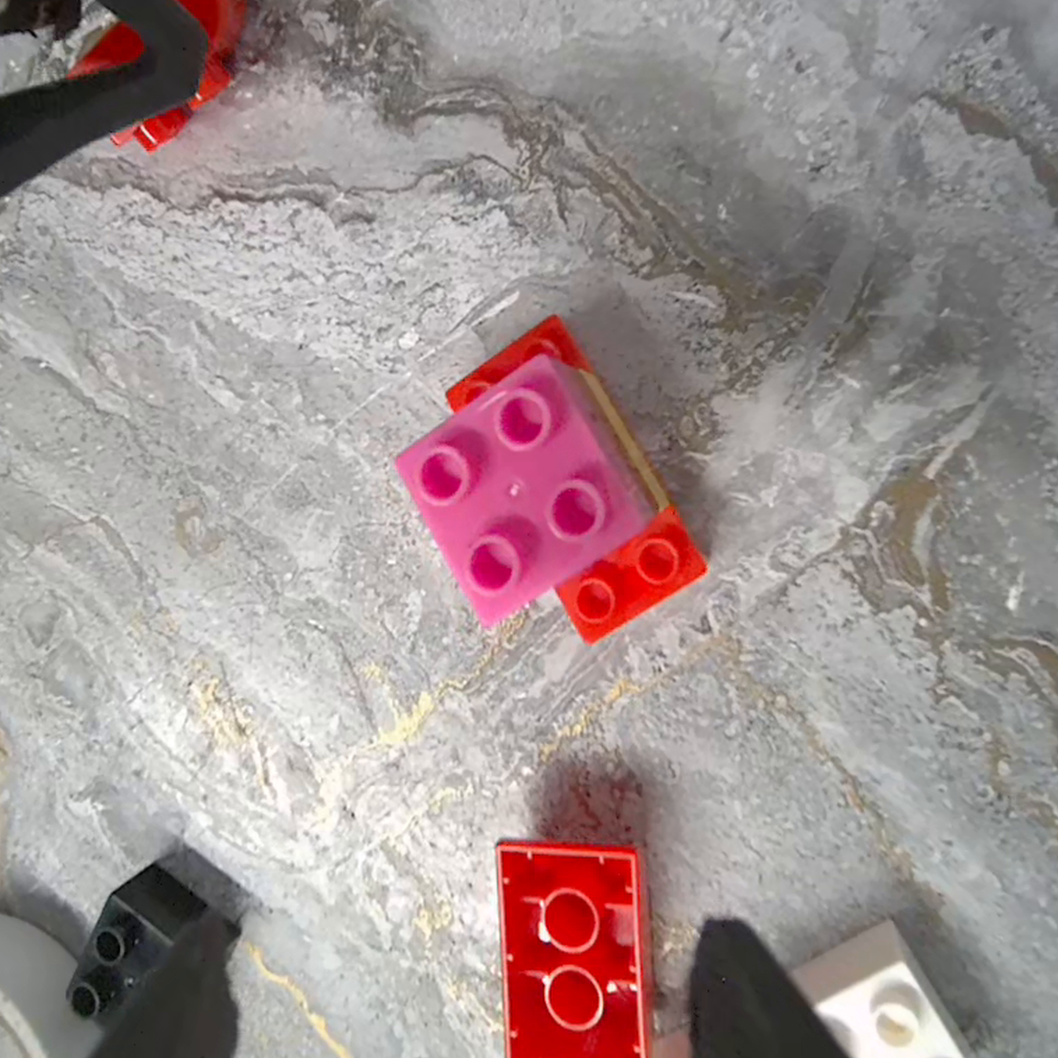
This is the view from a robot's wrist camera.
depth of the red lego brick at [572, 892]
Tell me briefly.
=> About 208 millimeters.
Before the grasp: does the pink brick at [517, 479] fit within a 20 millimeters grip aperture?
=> no
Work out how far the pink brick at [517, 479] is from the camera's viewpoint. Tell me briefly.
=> 157 millimeters or so.
